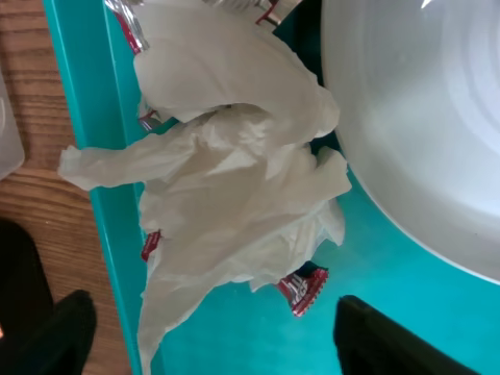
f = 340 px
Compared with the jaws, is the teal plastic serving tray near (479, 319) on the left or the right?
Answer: right
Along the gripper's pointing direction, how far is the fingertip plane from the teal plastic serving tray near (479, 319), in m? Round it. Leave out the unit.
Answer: 0.04
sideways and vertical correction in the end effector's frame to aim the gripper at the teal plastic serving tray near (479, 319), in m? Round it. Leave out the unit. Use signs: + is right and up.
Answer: (0.12, -0.05)
